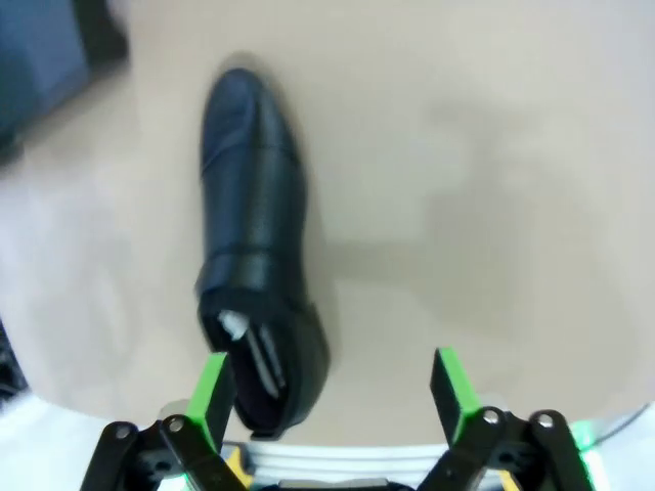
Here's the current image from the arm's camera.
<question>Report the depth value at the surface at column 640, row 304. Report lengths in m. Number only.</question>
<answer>0.240</answer>
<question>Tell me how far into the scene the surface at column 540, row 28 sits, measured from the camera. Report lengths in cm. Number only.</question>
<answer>21.0</answer>
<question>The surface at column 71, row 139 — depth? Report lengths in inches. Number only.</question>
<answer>13.5</answer>
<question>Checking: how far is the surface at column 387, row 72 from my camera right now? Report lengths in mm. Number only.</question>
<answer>251</answer>
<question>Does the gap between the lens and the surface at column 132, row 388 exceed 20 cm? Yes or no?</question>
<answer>Yes</answer>
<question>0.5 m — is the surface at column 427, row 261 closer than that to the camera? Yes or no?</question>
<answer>Yes</answer>
